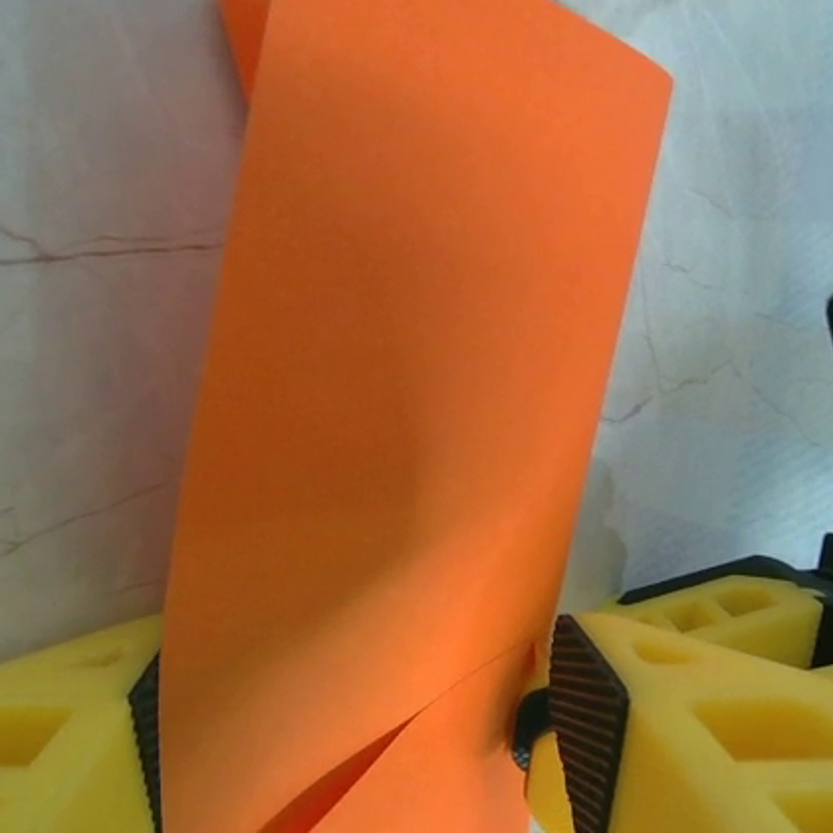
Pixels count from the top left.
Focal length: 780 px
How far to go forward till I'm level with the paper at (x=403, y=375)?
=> ~17 millimeters
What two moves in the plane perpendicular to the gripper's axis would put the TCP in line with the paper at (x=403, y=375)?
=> right 3 millimeters; up 28 millimeters
